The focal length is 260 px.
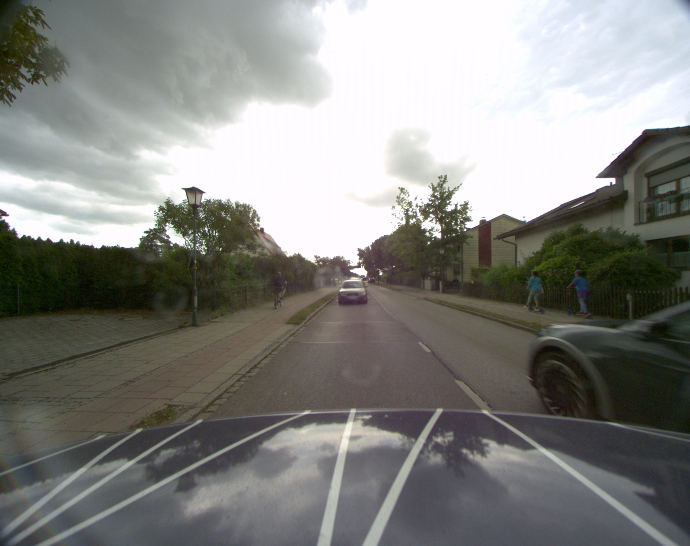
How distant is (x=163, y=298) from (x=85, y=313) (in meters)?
2.78

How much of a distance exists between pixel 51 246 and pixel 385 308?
1406cm

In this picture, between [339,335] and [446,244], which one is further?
[446,244]

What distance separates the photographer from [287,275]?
20.4 meters

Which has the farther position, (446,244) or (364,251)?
(364,251)

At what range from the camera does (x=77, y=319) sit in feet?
30.3

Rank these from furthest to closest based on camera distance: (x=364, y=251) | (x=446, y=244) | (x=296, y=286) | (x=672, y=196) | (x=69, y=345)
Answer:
(x=364, y=251), (x=446, y=244), (x=296, y=286), (x=672, y=196), (x=69, y=345)

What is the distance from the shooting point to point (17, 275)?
9105 mm

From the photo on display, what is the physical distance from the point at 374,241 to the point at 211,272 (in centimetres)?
6166

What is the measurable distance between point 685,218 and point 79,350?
18.6 meters

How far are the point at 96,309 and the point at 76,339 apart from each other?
20.3ft

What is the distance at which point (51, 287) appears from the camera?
10.0m

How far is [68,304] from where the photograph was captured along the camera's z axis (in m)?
10.5

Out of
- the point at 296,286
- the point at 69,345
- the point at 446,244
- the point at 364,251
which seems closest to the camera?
the point at 69,345

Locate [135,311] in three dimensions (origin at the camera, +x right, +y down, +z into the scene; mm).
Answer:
(-8760, 1653, 11062)

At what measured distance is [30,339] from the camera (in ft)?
21.2

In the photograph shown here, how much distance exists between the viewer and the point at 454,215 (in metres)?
27.8

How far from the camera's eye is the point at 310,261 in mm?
31046

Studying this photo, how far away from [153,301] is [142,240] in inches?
1652

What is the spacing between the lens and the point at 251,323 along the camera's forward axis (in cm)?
906

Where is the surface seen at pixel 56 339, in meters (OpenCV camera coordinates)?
(-7.05, 1.64, 6.49)

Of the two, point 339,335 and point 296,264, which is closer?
point 339,335

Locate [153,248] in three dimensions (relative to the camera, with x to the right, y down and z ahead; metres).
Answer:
(-32.19, -4.11, 44.69)
